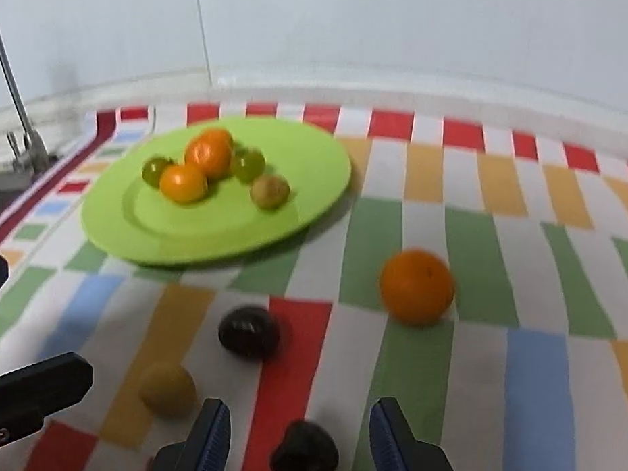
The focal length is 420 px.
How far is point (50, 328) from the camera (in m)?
0.23
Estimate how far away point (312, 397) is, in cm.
19.5
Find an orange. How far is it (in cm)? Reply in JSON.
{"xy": [415, 280], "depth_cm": 20.4}
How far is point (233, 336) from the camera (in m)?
0.20
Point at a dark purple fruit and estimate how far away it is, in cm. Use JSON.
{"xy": [306, 457], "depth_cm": 15.3}
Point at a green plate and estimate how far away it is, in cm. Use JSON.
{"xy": [130, 219], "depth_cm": 29.7}
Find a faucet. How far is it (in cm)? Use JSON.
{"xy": [36, 158], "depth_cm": 42.2}
